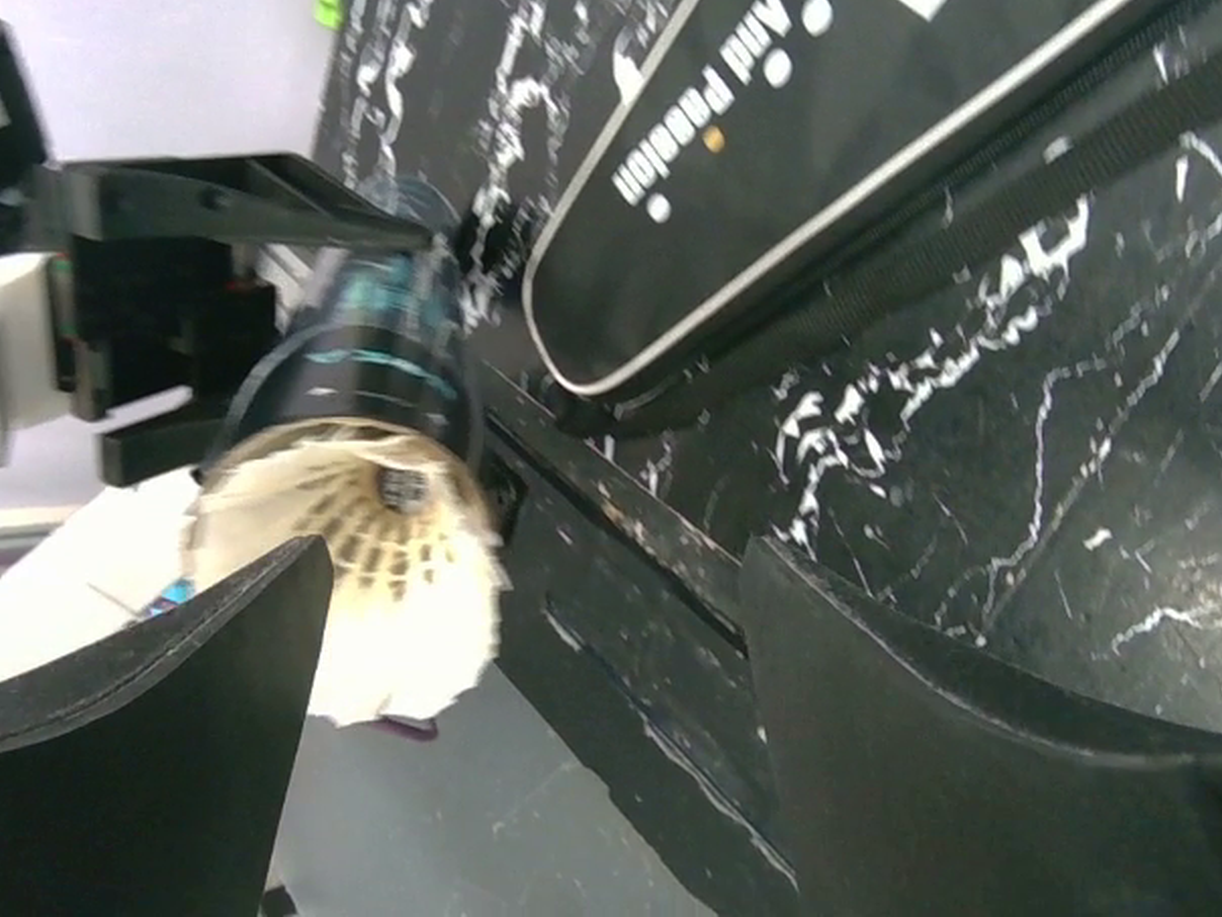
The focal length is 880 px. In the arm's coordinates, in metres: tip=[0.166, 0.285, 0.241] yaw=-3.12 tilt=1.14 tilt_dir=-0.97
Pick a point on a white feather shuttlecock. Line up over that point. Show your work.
White feather shuttlecock: at (367, 486)
Where the gripper would land: (1046, 502)
Gap right in the image ≈ -0.058 m
Gap up in the image ≈ 0.009 m
Image right, in the arm's axes = (cos(yaw), sin(yaw)) = (cos(-3.12), sin(-3.12)) = (-1.000, -0.022)
Image up, in the arm's axes = (-sin(yaw), cos(yaw)) = (0.022, -1.000)
Move = gap right × image right + gap up × image up = -0.058 × (-1.000, -0.022) + 0.009 × (0.022, -1.000) = (0.058, -0.008) m
Target = tip + move = (0.166, 0.285) + (0.058, -0.008) = (0.224, 0.277) m
Distance to move = √(0.058² + (-0.008)²) = 0.059 m
Lined up to begin with (within 0.02 m)? 0.059 ≥ 0.02, so no
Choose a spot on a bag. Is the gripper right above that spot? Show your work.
Bag: at (860, 71)
Where the gripper would land: (1046, 502)
Gap right in the image ≈ -0.058 m
Gap up in the image ≈ 0.159 m
Image right, in the arm's axes = (cos(yaw), sin(yaw)) = (cos(-3.12), sin(-3.12)) = (-1.000, -0.022)
Image up, in the arm's axes = (-sin(yaw), cos(yaw)) = (0.022, -1.000)
Move = gap right × image right + gap up × image up = -0.058 × (-1.000, -0.022) + 0.159 × (0.022, -1.000) = (0.061, -0.158) m
Target = tip + move = (0.166, 0.285) + (0.061, -0.158) = (0.227, 0.127) m
Distance to move = √(0.061² + (-0.158)²) = 0.169 m
Lined up (within 0.02 m)? 0.169 ≥ 0.02, so no
